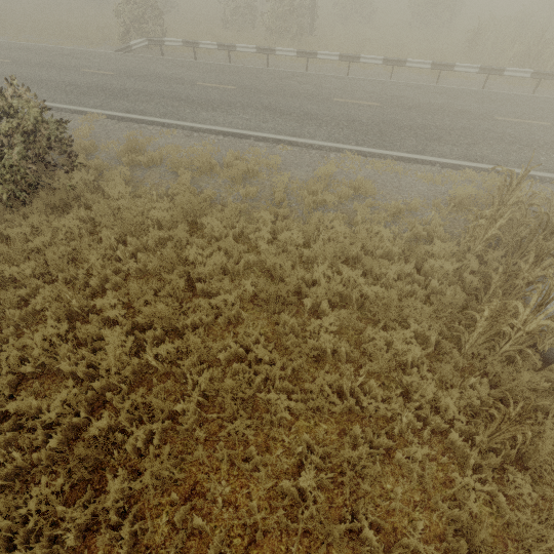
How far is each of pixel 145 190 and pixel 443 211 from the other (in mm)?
7712

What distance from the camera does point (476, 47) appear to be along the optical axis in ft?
59.5

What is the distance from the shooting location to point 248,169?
9.32 metres

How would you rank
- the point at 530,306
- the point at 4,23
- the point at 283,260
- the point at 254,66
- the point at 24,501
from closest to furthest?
the point at 24,501
the point at 530,306
the point at 283,260
the point at 254,66
the point at 4,23

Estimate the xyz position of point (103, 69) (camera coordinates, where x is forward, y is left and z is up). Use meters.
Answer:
(15.43, 8.01, 9.57)

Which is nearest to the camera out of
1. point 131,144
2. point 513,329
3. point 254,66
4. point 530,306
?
point 530,306

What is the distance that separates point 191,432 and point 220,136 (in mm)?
9461

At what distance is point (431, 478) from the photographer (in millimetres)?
4345

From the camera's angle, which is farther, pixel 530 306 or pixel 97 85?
pixel 97 85

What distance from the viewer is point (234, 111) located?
12160 millimetres

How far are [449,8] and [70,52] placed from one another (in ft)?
76.1

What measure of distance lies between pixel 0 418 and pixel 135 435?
87.3 inches

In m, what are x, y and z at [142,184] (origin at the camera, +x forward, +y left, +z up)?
(9.23, 3.75, 2.58)

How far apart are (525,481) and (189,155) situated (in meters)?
10.3

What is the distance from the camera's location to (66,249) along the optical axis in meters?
7.07

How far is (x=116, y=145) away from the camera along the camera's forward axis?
995cm

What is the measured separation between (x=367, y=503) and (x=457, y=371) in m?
2.61

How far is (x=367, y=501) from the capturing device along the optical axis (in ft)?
13.4

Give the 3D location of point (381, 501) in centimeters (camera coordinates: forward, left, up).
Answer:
(407, -131, -283)

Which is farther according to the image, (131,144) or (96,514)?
(131,144)

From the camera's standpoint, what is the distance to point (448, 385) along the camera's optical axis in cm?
512

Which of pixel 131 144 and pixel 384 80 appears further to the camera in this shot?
pixel 384 80

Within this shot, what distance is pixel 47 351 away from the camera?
547cm
